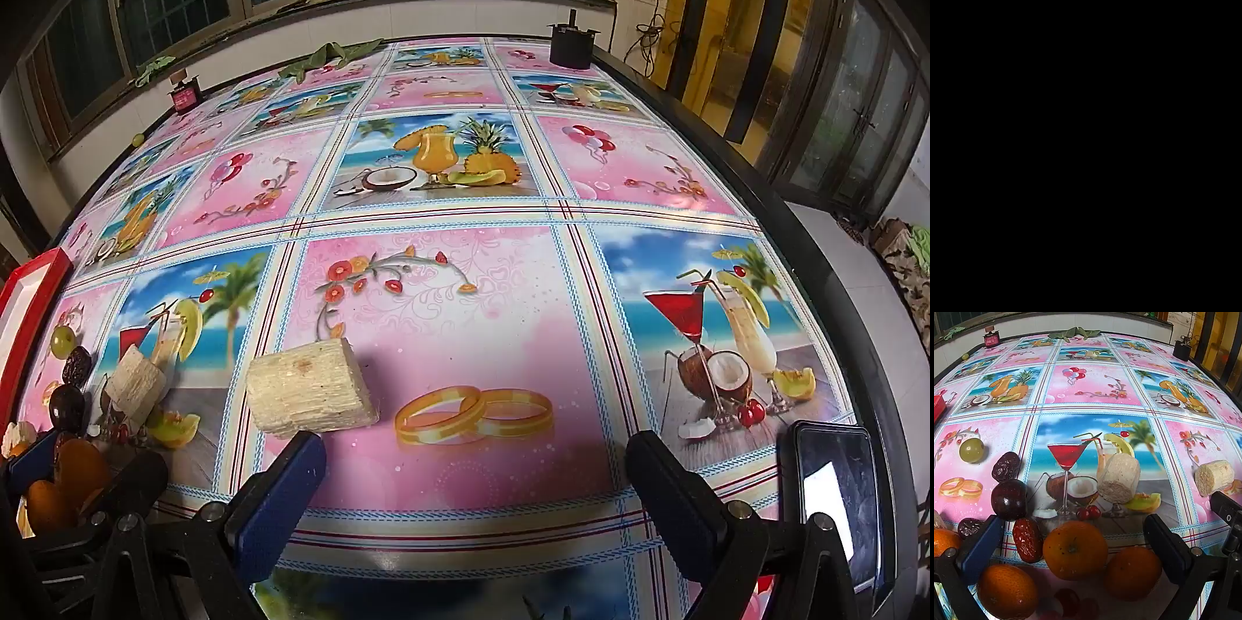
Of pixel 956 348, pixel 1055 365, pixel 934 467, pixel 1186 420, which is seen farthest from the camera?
pixel 956 348

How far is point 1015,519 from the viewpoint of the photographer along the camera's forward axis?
100 millimetres

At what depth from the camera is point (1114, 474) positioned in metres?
0.109

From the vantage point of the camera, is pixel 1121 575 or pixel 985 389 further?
pixel 985 389

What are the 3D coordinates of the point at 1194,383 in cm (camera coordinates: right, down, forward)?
(25.0, -18.7, 28.8)

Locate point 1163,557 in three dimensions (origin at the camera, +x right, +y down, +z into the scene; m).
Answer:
(0.044, 0.051, 0.077)

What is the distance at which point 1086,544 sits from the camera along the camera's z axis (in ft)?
0.252

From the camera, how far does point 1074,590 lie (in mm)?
85

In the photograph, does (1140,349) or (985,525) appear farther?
(1140,349)

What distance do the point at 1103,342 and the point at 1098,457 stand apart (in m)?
0.440

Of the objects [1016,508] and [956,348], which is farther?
[956,348]

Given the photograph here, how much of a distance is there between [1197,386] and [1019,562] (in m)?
0.426

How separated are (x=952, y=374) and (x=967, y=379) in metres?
0.136

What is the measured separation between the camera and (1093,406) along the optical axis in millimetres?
190

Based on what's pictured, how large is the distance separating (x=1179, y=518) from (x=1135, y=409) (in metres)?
0.137

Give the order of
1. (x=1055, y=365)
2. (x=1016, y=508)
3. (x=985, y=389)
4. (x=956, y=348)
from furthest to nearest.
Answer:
(x=956, y=348) → (x=1055, y=365) → (x=985, y=389) → (x=1016, y=508)

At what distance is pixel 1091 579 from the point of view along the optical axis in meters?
0.090

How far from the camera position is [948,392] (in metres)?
0.226

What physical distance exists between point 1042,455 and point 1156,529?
109mm

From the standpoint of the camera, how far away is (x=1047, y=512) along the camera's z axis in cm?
11.5

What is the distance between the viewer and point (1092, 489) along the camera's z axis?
0.128m

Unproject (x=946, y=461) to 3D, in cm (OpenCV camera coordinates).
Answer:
(-15.3, -0.6, 13.2)

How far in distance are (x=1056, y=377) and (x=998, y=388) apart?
0.309ft
